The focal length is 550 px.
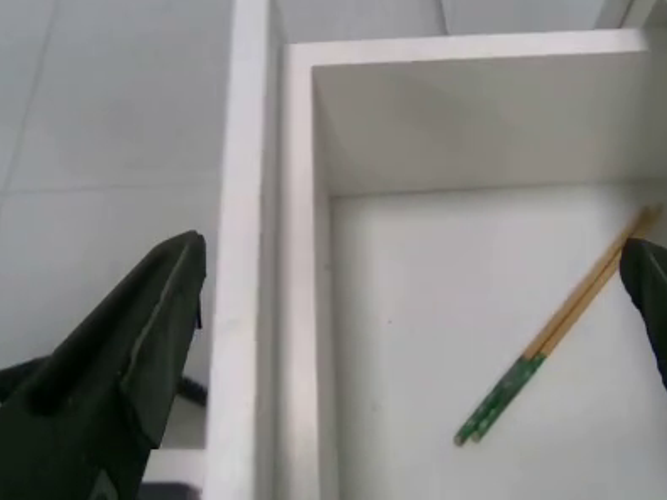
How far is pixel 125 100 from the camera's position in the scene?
1.03m

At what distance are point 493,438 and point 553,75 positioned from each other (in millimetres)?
224

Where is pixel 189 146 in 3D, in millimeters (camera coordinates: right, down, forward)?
(-241, -175, 964)

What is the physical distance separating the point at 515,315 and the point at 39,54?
1090mm

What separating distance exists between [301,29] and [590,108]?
882mm

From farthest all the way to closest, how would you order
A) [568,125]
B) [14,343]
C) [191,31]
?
1. [191,31]
2. [14,343]
3. [568,125]

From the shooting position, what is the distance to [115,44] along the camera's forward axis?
3.614 feet

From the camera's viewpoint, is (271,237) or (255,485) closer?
(255,485)

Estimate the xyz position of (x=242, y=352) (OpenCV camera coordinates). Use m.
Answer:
(-0.034, 0.038, 0.208)

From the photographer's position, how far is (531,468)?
33.3 cm

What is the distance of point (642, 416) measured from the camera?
343 millimetres

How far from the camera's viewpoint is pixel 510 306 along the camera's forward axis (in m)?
0.39

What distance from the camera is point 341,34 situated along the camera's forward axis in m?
1.08

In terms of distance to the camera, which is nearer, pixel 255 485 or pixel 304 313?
pixel 255 485

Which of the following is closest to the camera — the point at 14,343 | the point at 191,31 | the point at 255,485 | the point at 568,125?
the point at 255,485

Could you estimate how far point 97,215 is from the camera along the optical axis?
0.92 meters

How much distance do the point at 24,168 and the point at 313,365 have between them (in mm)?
925

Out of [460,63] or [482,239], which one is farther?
[482,239]

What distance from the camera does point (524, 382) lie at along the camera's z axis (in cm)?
35.7

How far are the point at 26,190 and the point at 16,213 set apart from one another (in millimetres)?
47

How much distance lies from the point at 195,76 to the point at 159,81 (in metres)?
0.07

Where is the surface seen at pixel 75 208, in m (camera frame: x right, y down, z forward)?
(-0.418, -0.066, 0.931)

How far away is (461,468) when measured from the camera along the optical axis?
337 millimetres
